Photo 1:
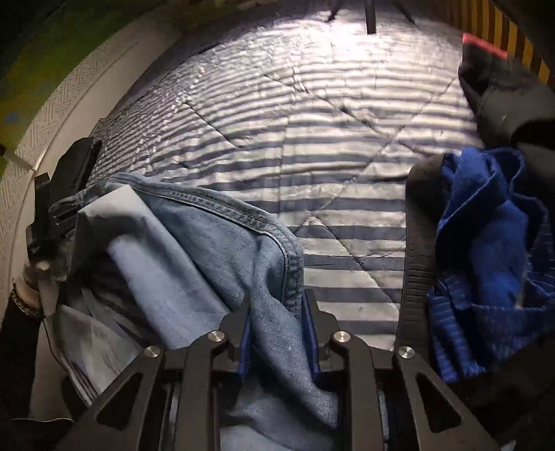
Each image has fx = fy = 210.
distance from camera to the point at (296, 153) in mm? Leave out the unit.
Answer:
182
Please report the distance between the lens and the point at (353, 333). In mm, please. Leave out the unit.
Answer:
126
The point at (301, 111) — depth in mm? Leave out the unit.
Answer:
196
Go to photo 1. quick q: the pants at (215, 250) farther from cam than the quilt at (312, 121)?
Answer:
no
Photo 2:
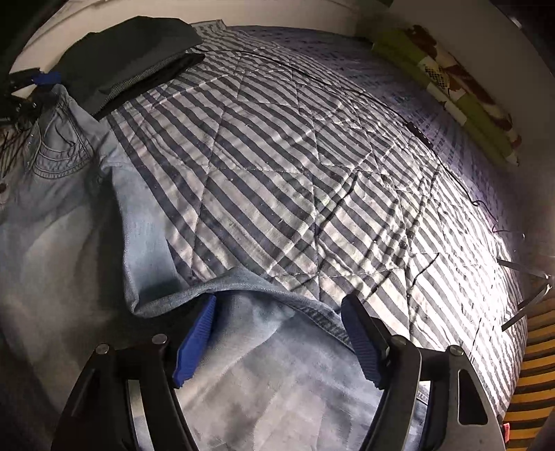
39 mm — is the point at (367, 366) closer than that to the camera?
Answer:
no
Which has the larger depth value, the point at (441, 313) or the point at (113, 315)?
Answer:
point at (441, 313)
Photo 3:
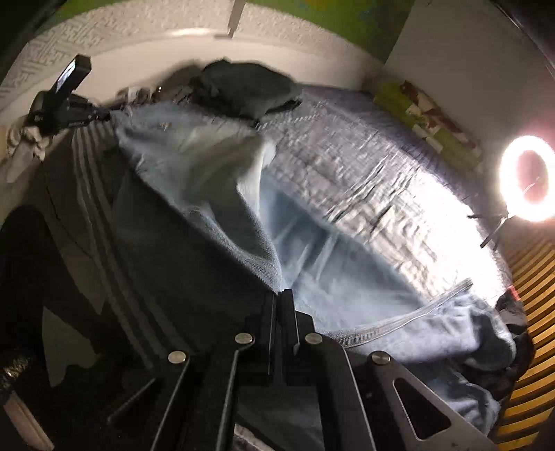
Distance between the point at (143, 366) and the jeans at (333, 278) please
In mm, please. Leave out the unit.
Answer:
221
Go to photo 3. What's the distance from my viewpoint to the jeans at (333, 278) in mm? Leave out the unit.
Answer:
246
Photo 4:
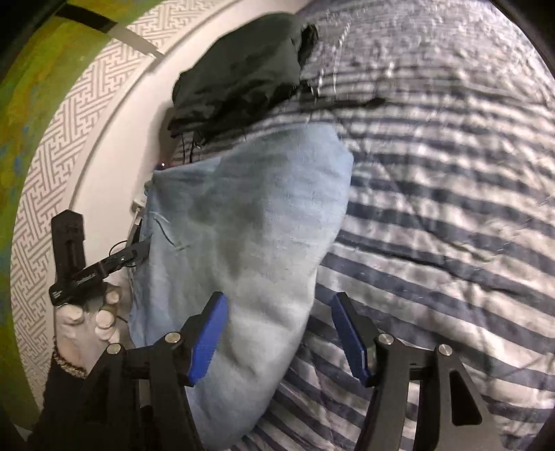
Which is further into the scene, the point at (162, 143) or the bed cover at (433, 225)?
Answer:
point at (162, 143)
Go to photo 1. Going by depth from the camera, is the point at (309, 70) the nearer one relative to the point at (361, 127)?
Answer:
no
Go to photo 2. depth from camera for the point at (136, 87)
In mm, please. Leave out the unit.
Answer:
199
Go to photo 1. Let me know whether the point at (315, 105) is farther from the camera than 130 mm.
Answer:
yes
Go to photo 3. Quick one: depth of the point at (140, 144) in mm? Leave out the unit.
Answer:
248
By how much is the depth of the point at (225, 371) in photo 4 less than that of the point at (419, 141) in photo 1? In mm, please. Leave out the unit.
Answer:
24
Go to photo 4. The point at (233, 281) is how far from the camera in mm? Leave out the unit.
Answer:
132
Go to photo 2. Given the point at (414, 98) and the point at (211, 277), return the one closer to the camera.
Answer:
point at (211, 277)
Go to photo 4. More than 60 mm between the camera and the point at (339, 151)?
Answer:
yes
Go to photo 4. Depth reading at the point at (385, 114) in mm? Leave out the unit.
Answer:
136
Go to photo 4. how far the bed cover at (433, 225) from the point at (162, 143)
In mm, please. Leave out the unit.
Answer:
578
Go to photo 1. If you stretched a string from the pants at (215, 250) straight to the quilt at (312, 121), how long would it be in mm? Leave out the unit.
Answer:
153
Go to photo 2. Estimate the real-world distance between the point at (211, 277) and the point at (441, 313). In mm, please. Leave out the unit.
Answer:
250
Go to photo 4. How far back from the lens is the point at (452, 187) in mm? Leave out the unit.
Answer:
94
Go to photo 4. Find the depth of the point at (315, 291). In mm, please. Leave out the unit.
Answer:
136
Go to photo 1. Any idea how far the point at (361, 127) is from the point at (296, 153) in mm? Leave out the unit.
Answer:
67
